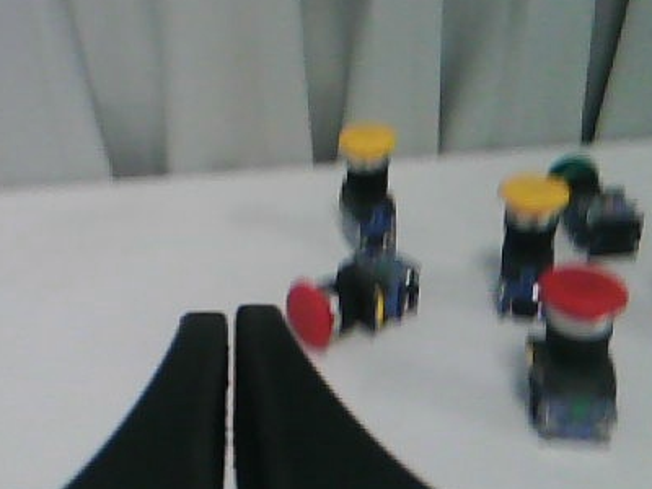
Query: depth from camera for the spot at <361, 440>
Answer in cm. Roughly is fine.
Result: about 8 cm
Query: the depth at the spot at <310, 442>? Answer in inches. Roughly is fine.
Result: about 3 in
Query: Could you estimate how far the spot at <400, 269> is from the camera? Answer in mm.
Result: about 488 mm
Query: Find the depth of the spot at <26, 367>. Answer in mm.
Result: about 465 mm
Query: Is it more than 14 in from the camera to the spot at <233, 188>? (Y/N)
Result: Y
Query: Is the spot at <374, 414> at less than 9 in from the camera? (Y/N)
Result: N
